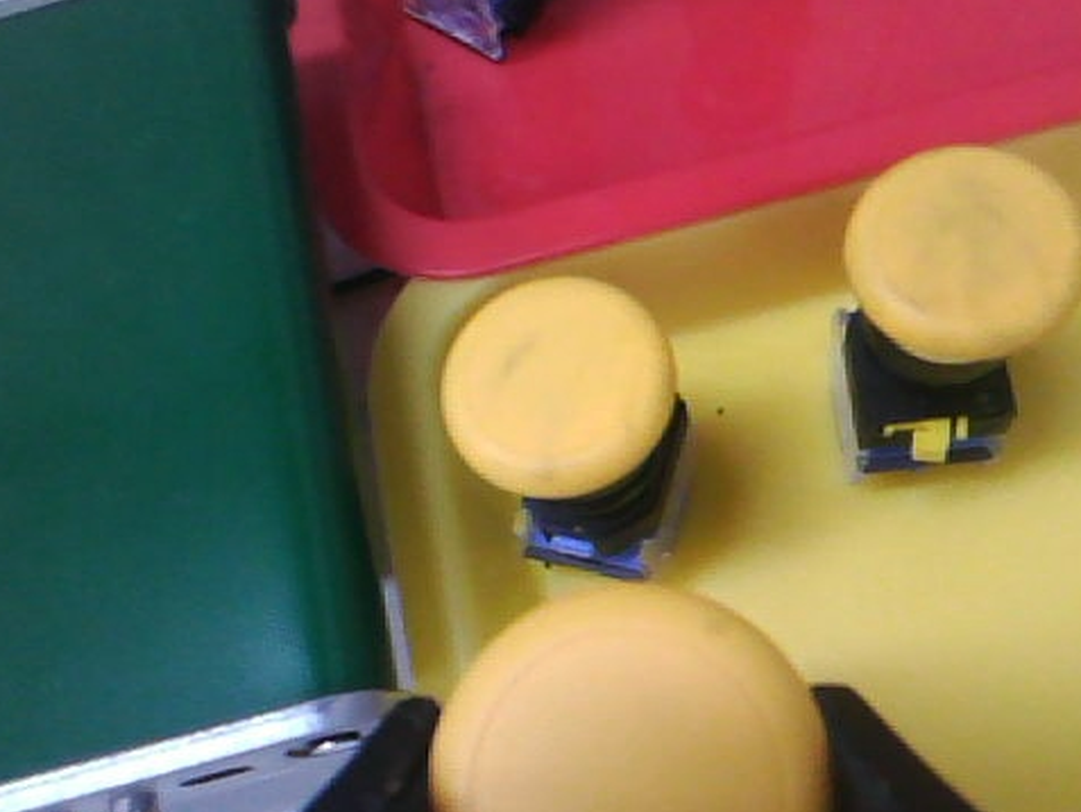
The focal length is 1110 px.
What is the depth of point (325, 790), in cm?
9.3
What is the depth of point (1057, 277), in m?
0.174
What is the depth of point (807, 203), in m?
0.236
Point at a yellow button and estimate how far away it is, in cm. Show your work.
Pixel: (628, 774)
Edge pixels: (433, 797), (828, 797)
Size in pixels = 828 - 433 = 395 px
Actual size ≈ 3.4 cm
Depth = focal length · actual size / size in pixels = 1110 · 3.4 / 395 = 9.6 cm
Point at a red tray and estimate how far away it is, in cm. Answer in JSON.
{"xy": [683, 91], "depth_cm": 28.1}
